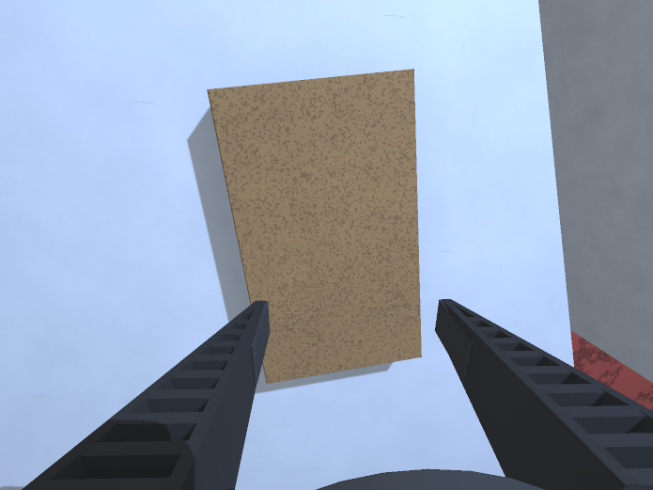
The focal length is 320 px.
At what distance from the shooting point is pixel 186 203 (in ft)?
0.782

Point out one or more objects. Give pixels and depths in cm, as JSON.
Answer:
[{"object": "box", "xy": [326, 216], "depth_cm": 22.4}]

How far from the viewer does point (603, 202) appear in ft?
1.923

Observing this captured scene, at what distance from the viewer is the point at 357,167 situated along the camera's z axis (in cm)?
21.6

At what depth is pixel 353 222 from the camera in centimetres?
22.7

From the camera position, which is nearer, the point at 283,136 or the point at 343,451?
the point at 283,136

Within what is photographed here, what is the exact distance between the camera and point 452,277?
0.926ft

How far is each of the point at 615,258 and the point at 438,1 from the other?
2.095 ft

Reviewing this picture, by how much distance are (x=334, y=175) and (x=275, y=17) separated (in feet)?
0.365

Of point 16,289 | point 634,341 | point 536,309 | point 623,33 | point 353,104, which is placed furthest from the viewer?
point 634,341

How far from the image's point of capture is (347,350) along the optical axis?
0.846 ft

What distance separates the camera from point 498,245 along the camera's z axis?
0.912 ft

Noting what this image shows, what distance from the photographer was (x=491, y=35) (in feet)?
0.748

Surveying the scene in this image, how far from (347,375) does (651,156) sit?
22.44 inches

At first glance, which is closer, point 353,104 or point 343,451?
point 353,104

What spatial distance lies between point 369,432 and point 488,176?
0.269m

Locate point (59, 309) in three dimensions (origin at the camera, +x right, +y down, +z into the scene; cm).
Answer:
(-21.0, 5.1, 25.1)

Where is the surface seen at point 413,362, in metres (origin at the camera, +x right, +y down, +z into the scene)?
(0.084, 0.112, 0.304)
